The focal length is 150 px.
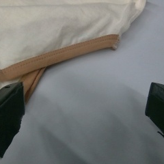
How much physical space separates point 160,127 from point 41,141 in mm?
78

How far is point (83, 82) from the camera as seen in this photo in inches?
5.32

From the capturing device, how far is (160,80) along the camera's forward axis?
142 mm

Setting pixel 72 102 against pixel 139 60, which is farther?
pixel 139 60

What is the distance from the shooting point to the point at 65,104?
12.3cm

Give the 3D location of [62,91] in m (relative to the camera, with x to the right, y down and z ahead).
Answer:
(-0.017, 0.009, 0.129)

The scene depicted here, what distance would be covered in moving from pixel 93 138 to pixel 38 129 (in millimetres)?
42

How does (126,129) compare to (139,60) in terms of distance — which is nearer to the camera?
(126,129)

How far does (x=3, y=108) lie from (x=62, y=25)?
10.8 centimetres

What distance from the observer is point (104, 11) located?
0.161 metres

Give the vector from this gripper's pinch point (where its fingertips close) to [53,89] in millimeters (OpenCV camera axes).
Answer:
(-25, 1, 17)

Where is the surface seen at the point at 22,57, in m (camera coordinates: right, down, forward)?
(-0.057, -0.023, 0.137)

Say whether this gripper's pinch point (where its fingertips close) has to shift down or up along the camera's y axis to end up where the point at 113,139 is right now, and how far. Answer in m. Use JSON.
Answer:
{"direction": "down", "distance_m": 0.036}

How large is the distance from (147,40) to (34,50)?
4.86 inches

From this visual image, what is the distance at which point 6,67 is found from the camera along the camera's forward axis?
0.407 feet

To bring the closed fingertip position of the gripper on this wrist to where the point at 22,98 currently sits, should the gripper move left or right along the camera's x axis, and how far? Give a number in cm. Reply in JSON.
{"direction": "left", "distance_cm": 3.5}

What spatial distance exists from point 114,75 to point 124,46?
41 mm

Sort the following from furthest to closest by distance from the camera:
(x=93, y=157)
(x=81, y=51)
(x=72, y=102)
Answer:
1. (x=81, y=51)
2. (x=72, y=102)
3. (x=93, y=157)

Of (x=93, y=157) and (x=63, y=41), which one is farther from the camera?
(x=63, y=41)

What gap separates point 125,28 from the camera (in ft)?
0.532

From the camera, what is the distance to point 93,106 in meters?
0.124

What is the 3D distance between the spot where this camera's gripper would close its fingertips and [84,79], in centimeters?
2.6

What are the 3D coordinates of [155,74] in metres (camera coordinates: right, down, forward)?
(0.069, -0.007, 0.145)

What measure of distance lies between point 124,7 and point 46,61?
0.113 meters

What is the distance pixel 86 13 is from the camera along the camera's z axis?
0.156 metres

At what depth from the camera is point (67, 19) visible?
15.0 centimetres

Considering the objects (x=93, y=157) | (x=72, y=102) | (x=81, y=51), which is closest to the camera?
(x=93, y=157)
